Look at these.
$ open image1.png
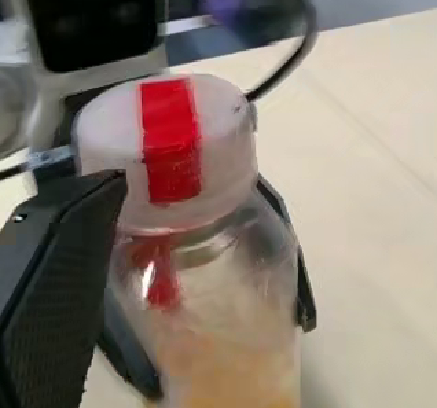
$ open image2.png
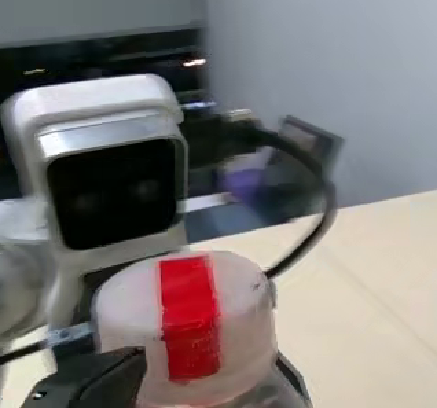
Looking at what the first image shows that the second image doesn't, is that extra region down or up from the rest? Down
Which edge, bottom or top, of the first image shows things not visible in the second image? Bottom
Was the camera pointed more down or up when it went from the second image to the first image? Down
